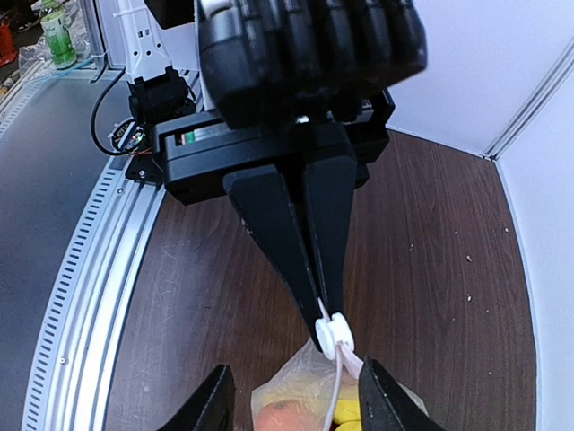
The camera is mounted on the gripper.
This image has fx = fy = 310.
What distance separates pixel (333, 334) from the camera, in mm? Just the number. 105
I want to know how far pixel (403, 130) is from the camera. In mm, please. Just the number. 631
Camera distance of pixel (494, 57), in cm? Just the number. 47.2
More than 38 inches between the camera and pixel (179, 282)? nope
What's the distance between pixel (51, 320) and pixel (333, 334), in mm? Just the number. 429
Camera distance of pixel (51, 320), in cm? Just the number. 32.0
